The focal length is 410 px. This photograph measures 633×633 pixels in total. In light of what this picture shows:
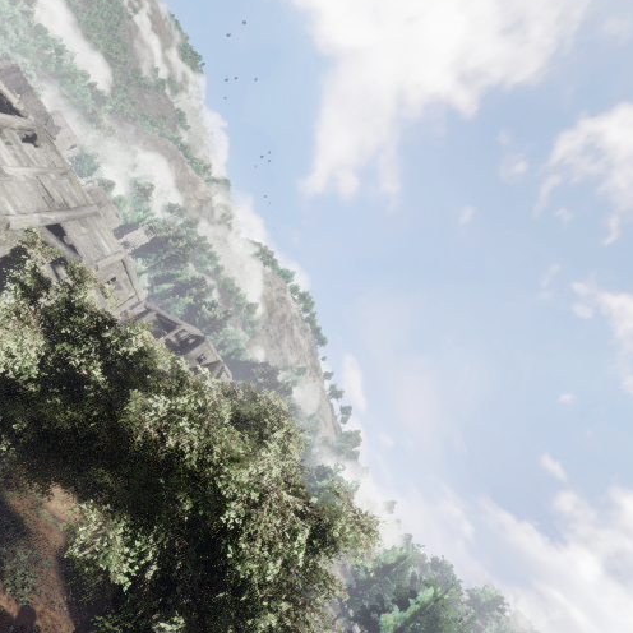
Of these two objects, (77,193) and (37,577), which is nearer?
(37,577)

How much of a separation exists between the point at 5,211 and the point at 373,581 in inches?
1745

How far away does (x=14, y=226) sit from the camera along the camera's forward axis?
1345cm

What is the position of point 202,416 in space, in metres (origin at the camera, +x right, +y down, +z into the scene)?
(-2.85, 2.43, 9.80)

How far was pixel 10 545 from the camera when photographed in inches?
456

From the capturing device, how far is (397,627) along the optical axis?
2454 cm

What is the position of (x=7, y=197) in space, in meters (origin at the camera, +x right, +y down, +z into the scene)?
(-11.53, -4.43, 14.03)

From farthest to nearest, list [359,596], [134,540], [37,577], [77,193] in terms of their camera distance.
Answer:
[359,596] > [77,193] > [37,577] > [134,540]

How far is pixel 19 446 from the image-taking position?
846cm

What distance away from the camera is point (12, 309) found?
8517 mm

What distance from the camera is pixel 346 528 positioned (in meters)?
8.27

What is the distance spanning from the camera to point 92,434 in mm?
9664

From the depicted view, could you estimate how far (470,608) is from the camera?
33986mm

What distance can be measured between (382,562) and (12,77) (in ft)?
210

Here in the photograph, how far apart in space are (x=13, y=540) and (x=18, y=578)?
1636 millimetres

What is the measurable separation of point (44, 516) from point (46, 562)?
2.90 m

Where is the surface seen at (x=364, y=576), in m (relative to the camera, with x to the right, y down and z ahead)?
(4.38, 25.51, 41.34)

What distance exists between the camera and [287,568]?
10.1 metres

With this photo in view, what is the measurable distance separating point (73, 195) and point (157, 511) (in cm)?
1573

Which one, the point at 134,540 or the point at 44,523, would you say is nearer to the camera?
the point at 134,540

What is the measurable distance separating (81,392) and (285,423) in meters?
4.99

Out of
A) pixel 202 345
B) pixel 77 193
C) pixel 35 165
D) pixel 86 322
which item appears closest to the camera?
pixel 86 322

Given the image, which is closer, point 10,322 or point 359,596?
point 10,322
